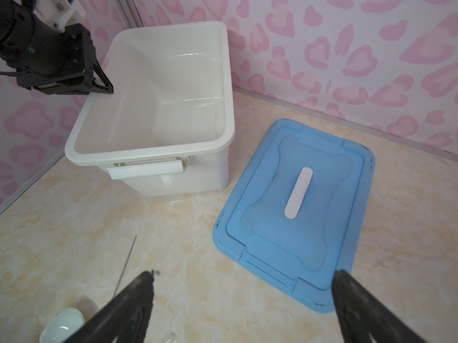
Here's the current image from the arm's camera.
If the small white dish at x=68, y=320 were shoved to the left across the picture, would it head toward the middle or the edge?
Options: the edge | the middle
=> the edge
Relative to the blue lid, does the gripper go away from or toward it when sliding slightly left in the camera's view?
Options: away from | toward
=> away from
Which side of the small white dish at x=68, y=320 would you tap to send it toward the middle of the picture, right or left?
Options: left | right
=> left
